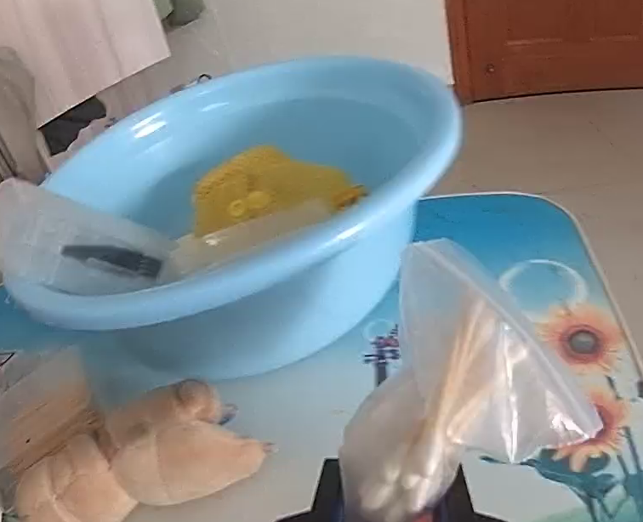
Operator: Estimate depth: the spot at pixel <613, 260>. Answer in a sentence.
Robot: The depth of the spot at pixel <613, 260> is 39.1 inches.
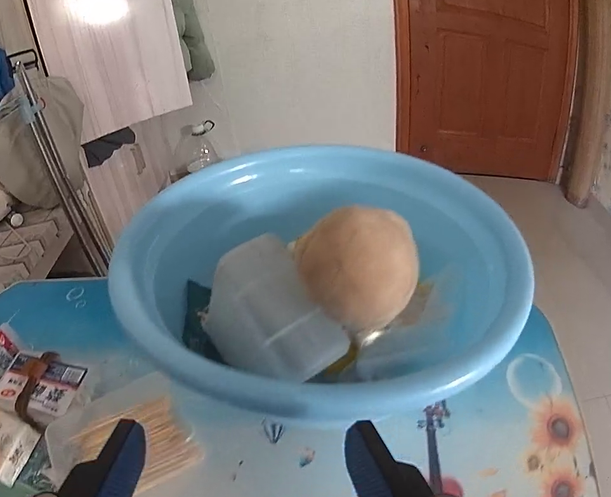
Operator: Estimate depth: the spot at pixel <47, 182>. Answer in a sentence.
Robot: The depth of the spot at pixel <47, 182> is 28.7 inches.
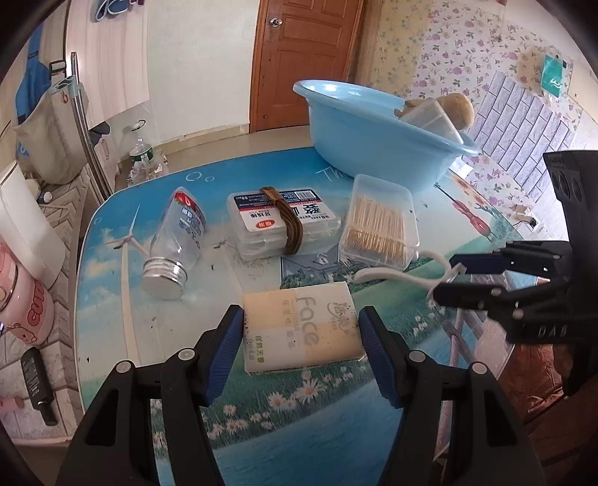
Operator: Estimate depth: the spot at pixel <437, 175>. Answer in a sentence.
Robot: The depth of the spot at pixel <437, 175> is 9.1 inches.
